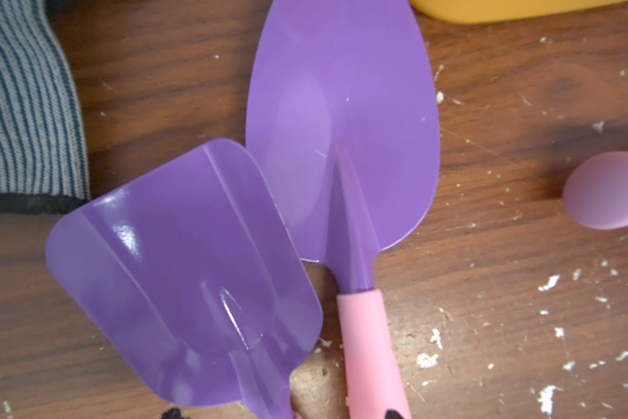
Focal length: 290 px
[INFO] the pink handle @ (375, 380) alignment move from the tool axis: right 35mm, up 1mm
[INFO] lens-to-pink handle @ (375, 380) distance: 106mm
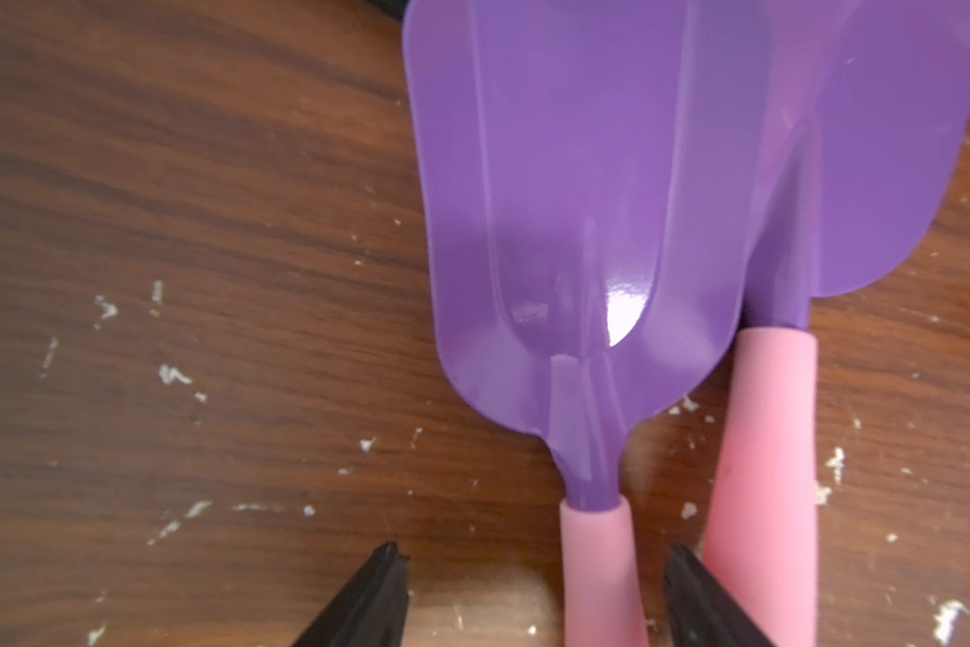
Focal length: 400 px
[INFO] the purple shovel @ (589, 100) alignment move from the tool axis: right 12mm, up 89mm
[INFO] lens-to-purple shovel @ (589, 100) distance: 83mm
